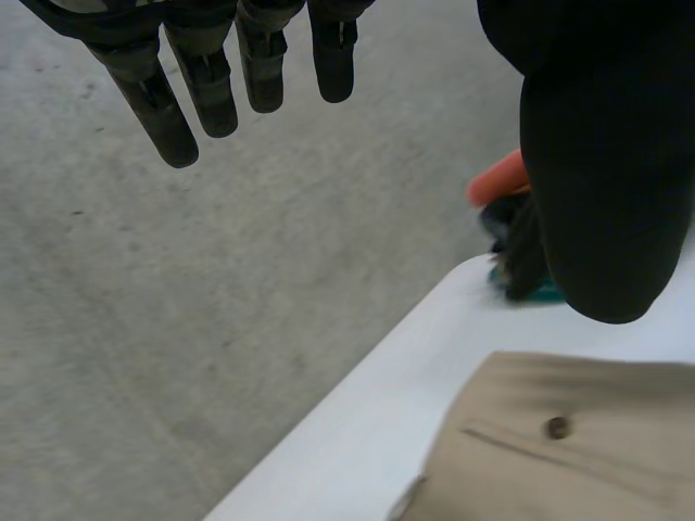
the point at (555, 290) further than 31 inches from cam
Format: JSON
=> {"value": false}
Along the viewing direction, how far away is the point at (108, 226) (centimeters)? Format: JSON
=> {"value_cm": 56.9}
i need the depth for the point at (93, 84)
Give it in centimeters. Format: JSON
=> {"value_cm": 59.2}
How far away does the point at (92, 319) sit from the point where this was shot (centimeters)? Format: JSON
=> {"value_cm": 53.8}
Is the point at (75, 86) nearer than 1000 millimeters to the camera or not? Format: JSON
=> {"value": true}
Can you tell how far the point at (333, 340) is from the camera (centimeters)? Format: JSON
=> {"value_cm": 72.7}
